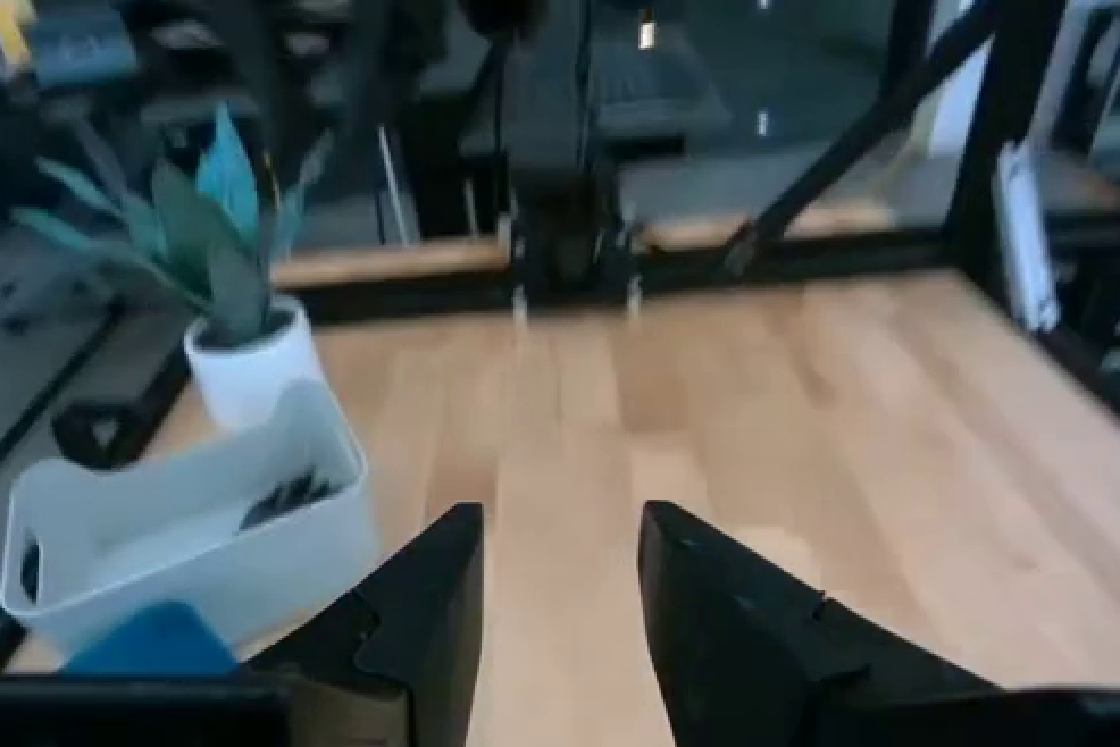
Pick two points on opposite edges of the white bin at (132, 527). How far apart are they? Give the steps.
True span ≈ 18.9 cm
Opposite edges: (0, 596), (367, 482)
Span in the image = √((367 - 0)² + (596 - 482)²) = 384 px
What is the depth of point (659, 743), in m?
0.348
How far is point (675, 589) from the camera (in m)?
0.087
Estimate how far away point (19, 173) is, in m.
2.769
